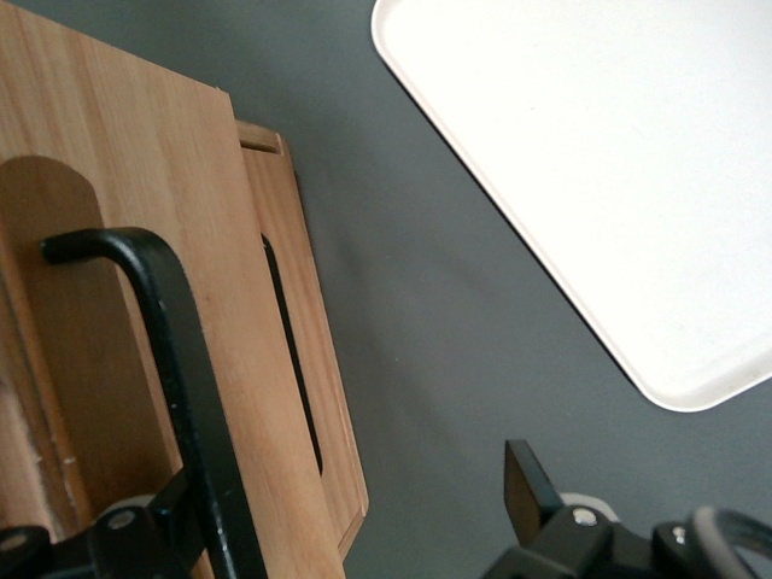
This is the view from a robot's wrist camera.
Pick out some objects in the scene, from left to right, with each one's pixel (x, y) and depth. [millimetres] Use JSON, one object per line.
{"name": "wooden box", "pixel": [93, 133], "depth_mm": 156}
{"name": "white tray", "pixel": [629, 144], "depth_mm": 319}

